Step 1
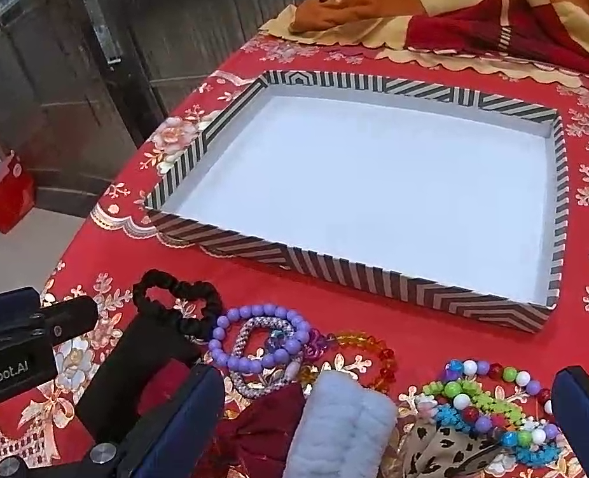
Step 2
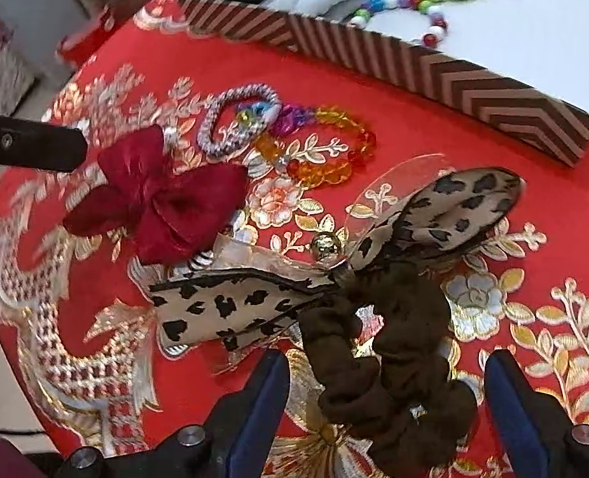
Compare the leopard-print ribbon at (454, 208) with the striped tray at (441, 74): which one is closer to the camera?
leopard-print ribbon
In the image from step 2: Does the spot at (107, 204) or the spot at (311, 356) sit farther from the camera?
spot at (107, 204)
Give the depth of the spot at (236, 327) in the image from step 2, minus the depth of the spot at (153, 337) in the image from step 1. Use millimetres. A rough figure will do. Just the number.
-107
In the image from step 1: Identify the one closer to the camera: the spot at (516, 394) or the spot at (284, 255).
spot at (516, 394)
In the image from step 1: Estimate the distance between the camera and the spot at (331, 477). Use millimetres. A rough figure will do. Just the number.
168
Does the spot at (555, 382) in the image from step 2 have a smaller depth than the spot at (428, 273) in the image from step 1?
Yes
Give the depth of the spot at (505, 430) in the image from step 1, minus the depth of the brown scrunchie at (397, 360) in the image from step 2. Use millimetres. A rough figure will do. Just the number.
49
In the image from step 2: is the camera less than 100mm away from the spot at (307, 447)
No
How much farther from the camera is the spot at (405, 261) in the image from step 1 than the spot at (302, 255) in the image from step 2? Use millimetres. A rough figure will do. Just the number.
100
